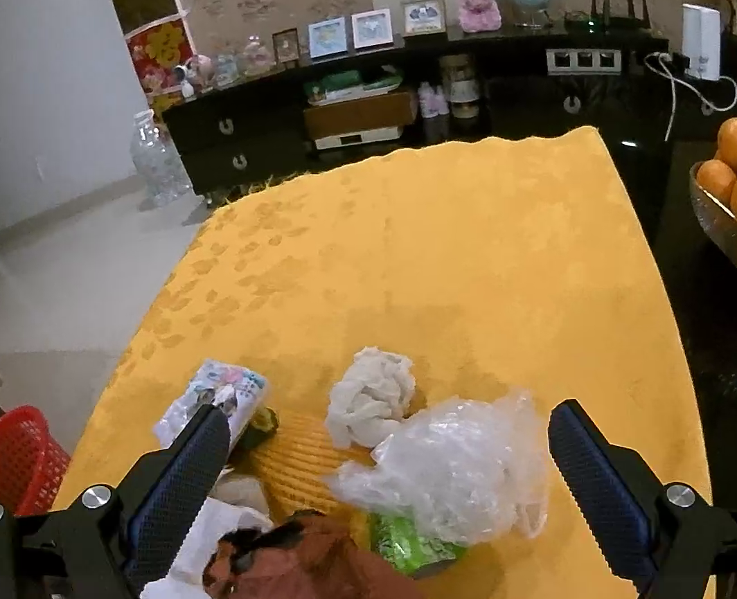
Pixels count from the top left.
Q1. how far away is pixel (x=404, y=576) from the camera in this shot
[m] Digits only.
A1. 0.166

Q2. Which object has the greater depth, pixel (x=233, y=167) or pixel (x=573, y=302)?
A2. pixel (x=233, y=167)

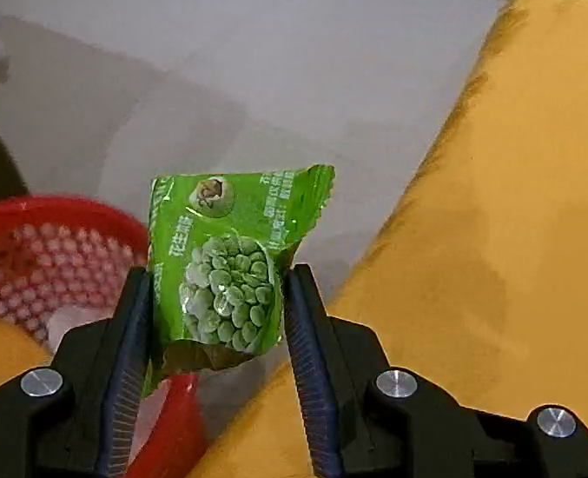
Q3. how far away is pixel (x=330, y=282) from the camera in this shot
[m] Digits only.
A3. 0.721

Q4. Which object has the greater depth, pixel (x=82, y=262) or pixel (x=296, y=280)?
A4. pixel (x=82, y=262)

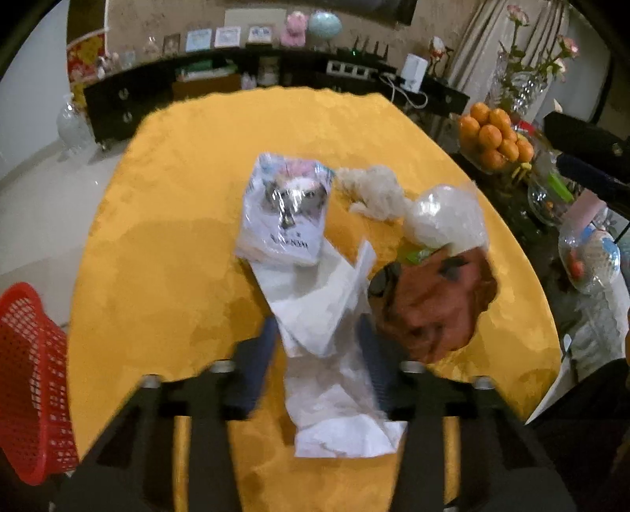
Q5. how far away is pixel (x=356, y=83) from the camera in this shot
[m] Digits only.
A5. 1.034

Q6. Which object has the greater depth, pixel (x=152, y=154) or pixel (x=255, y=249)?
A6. pixel (x=152, y=154)

